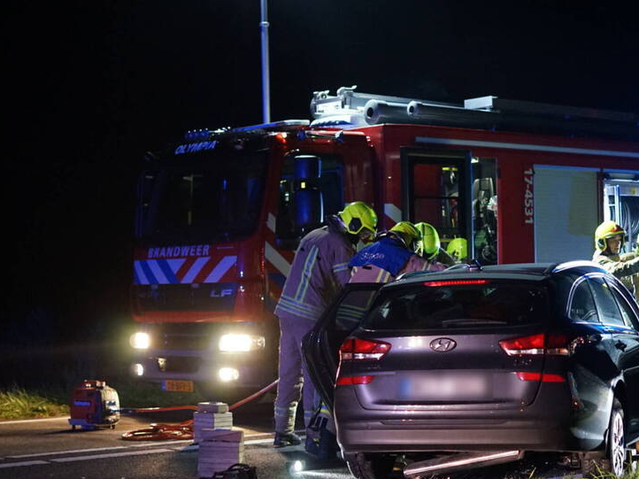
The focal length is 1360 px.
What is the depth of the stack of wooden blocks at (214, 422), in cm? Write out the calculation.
Edges: (199, 402), (199, 441)
Actual span ≈ 26.8 cm
Span in the image = 441 − 402 = 39 px
Distance from the camera = focal length × actual span ÷ span in the image = 1360 × 26.8 ÷ 39 = 934.6 cm
